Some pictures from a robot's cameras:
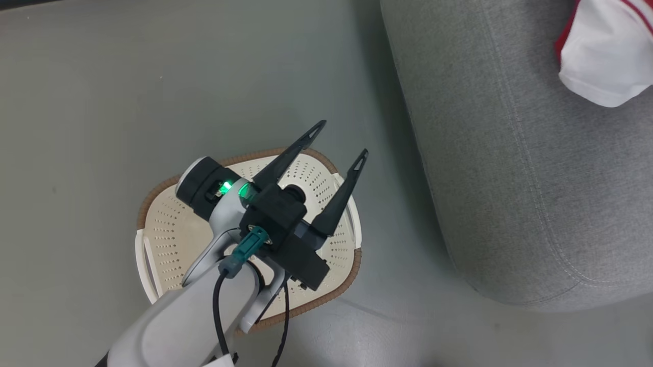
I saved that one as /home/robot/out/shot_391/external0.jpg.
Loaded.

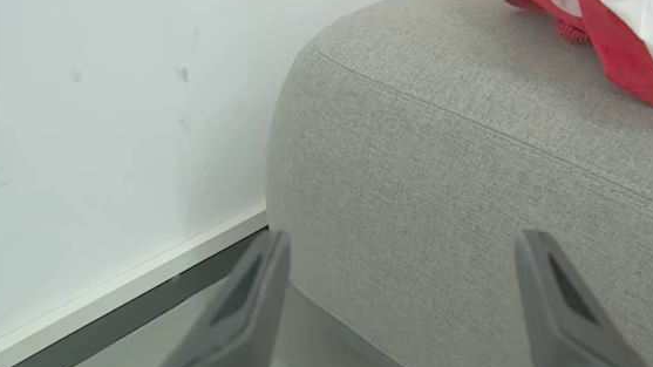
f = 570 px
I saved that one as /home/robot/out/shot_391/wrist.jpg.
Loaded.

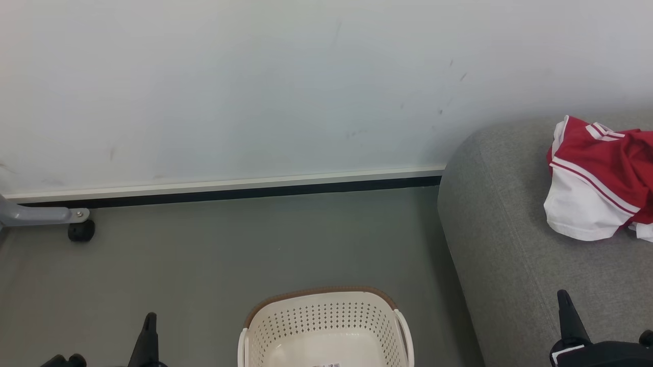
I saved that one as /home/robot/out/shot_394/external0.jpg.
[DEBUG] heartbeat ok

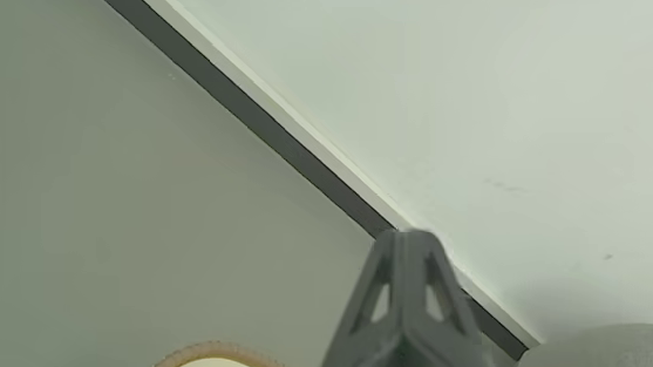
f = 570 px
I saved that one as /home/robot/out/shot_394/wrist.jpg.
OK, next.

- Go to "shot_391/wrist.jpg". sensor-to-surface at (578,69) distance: 35.9 cm
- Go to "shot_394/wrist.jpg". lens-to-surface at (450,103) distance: 67.7 cm
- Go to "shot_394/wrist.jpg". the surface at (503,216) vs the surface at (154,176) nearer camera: The surface at (154,176)
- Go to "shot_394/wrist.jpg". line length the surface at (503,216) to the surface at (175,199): 41.9 cm
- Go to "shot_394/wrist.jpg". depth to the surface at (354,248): 79.4 cm
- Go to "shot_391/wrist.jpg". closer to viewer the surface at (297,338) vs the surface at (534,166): The surface at (534,166)
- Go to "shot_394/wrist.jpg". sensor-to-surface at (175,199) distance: 65.0 cm
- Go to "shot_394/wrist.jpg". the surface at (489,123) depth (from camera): 67.9 cm
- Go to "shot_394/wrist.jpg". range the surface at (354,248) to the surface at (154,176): 28.8 cm
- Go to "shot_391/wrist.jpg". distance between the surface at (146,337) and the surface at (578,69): 48.7 cm
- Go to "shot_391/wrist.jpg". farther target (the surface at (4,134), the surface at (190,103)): The surface at (190,103)
